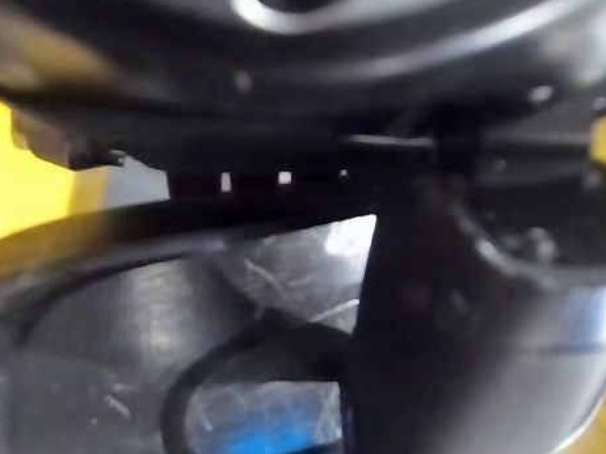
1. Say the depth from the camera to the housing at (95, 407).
Roughly 3.0 in.
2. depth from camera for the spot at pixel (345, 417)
That's 3.2 in.
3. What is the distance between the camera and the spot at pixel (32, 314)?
It's roughly 2.6 in from the lens.
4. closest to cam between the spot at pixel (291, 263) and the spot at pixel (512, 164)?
The spot at pixel (512, 164) is closer.
